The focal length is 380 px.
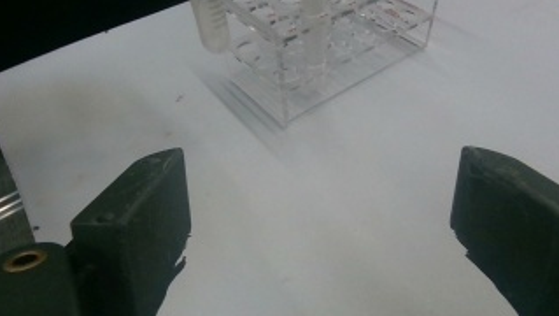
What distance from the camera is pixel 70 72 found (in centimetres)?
35.7

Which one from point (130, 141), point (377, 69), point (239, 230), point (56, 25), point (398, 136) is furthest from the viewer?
point (56, 25)

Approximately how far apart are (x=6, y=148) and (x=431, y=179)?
311 millimetres

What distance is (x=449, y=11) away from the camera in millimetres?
370

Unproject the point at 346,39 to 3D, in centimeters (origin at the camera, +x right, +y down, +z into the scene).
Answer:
(5.2, -9.2, 29.9)

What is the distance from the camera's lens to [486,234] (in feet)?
0.28

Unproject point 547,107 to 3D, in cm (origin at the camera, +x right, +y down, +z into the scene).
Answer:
(19.5, -3.6, 27.0)

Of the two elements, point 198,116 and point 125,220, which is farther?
point 198,116

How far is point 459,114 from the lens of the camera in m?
0.27

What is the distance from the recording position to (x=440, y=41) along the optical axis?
33.7 centimetres

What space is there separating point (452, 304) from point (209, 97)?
229 mm

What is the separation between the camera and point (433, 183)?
0.773 feet

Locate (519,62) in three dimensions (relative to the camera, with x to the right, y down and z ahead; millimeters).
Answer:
(198, -79, 309)

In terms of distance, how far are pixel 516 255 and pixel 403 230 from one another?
0.466 ft

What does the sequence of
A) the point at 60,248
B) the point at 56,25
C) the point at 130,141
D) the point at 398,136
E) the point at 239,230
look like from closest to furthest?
the point at 60,248 < the point at 239,230 < the point at 398,136 < the point at 130,141 < the point at 56,25

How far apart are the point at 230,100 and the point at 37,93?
0.569 feet

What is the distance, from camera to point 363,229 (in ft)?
0.72

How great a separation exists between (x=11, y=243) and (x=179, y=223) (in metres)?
1.18

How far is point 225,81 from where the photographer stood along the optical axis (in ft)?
1.07

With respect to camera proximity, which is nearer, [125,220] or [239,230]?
[125,220]

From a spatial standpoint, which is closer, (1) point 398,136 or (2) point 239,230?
(2) point 239,230

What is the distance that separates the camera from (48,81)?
350 mm

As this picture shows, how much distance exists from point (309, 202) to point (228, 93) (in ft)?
0.42
